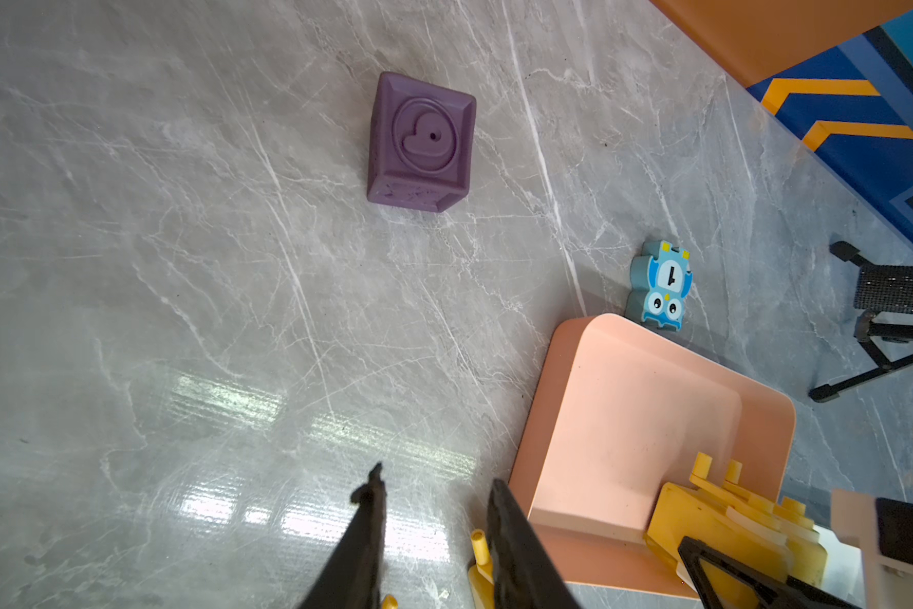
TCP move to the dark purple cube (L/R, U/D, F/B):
Left 11 mm; up 84 mm; forward 155 mm
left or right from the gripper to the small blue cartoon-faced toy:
Right
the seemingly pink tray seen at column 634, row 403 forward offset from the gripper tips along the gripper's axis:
182 mm
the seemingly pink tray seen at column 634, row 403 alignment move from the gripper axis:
Right 178 mm; down 132 mm
